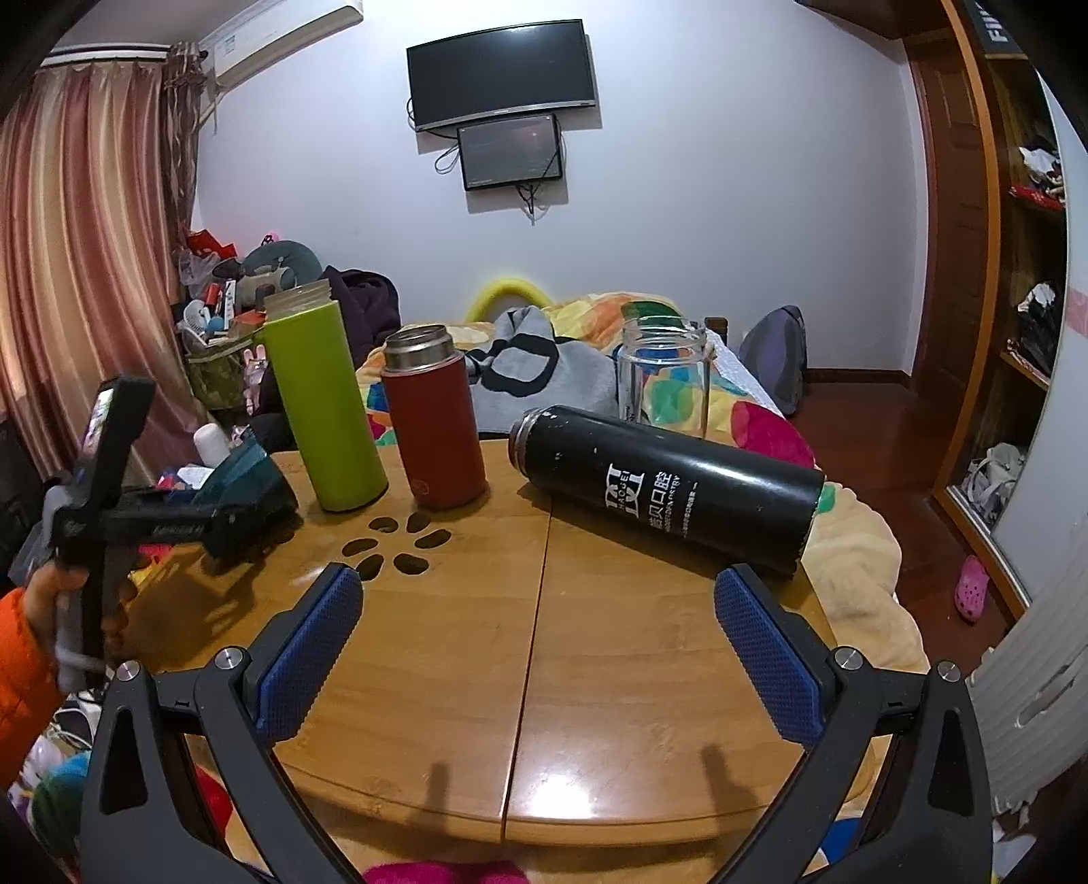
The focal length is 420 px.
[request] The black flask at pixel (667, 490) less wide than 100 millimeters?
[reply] Yes
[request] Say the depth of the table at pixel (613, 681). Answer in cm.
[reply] ~17.2 centimeters
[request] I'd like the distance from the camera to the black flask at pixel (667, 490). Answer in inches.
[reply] ~8.8 inches
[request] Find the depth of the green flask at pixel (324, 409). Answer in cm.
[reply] ~28.4 centimeters
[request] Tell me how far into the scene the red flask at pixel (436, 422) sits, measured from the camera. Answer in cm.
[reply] ~27.7 centimeters
